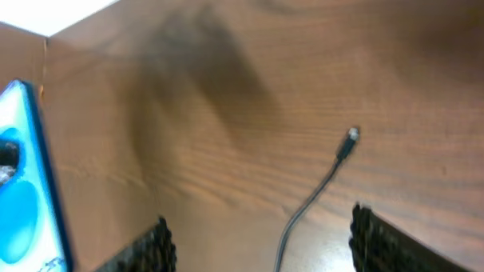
> How far should I advance the hand so its fingertips are level with the phone in millimeters? A rough figure will do. Just the number.
40
> If the end effector should aim straight at the phone, what in-plane move is needed in millimeters? A rough figure will do. Just the number. Use signs: + is right and down.
(-133, +61)
